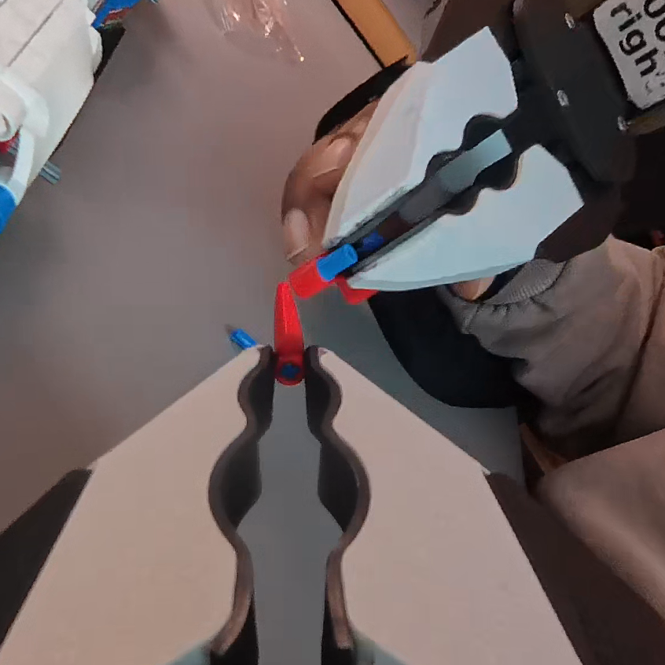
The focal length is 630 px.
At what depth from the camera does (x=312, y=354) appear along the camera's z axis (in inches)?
5.27

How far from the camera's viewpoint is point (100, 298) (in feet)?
0.62

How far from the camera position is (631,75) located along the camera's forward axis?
0.820 feet

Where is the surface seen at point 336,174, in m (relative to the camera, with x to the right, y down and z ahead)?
(0.000, -0.045, 0.194)

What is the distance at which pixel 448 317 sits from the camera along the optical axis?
36.9 centimetres

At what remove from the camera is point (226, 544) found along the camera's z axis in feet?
0.26

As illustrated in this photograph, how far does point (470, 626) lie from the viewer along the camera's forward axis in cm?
7.0

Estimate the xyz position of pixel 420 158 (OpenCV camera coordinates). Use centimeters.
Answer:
(2.1, -4.2, 16.6)

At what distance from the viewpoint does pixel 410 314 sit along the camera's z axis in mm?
338

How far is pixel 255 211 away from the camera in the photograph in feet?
0.97

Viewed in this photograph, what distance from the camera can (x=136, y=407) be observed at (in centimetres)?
17.6
